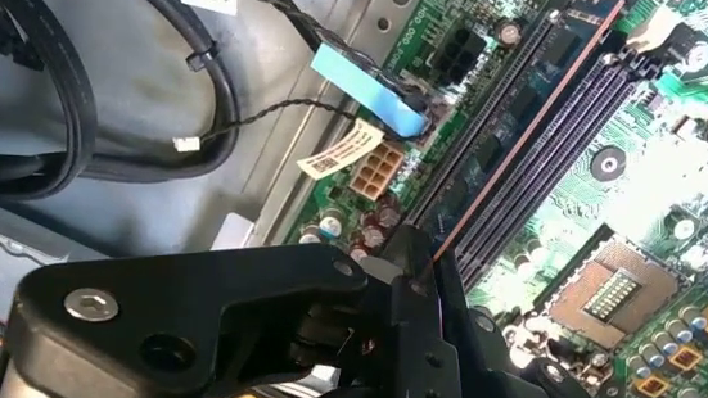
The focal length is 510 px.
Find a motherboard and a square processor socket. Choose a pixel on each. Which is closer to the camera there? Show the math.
Motherboard: at (610, 167), depth: about 16.9 cm
Square processor socket: at (613, 294), depth: about 19.5 cm
Comparison: 16.9 < 19.5
Closer: motherboard
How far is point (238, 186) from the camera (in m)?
0.186
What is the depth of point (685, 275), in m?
0.192
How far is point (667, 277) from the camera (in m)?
0.190
